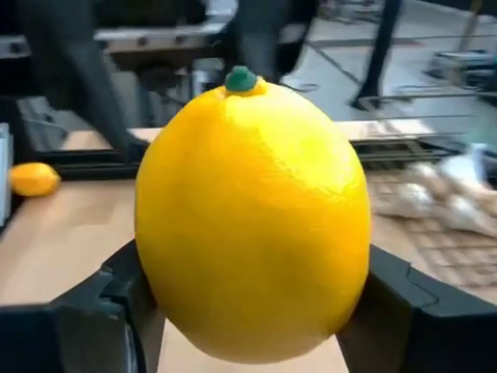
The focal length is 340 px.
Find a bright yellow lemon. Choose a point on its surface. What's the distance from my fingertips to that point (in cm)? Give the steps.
Where the fingertips would meet: pixel (241, 243), depth ~ 10.9 cm
Bright yellow lemon: pixel (253, 222), depth ~ 6.6 cm
Forward = object depth - fingertip depth = 6.6 - 10.9 = -4.3 cm
Right of the fingertips ~ -0.2 cm
Down from the fingertips ~ -1.2 cm
Total distance = sqrt(forward**2 + right**2 + down**2) = sqrt((-4.3)**2 + (-0.2)**2 + (-1.2)**2) = 4.5 cm
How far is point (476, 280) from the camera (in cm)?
37.1
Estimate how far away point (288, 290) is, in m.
0.068
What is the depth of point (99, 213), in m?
0.484
